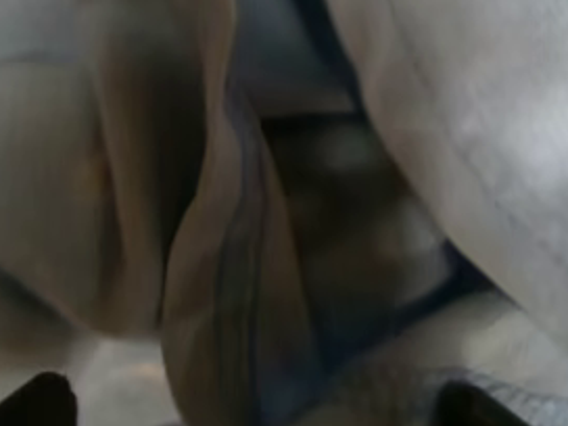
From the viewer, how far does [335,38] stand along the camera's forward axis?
0.100 metres

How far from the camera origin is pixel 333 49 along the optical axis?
0.332ft

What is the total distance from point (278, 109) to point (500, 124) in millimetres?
32

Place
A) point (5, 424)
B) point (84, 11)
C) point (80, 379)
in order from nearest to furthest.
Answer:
point (5, 424)
point (84, 11)
point (80, 379)

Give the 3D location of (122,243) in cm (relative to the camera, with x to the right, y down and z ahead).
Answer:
(-2.6, 0.5, 11.0)

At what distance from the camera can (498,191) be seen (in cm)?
9.9

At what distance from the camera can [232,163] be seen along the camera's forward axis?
103 mm

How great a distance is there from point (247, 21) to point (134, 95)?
20 mm

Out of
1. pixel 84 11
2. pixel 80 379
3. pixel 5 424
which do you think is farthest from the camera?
pixel 80 379

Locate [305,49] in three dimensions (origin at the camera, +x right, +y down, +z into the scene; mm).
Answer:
(3, -25, 102)

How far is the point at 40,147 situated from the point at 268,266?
40 mm

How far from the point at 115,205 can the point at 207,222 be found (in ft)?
0.052

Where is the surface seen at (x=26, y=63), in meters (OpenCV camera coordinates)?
(-0.040, -0.023, 0.103)

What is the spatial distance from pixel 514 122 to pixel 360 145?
0.023 m

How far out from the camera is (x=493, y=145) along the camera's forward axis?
0.317ft

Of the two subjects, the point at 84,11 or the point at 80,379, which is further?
the point at 80,379

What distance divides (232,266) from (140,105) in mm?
29

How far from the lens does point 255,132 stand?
10.3 cm

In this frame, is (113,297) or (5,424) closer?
(5,424)

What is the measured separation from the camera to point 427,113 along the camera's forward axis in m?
0.096

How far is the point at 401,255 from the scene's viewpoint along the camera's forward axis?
10.9 cm

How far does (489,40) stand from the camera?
9.3 cm
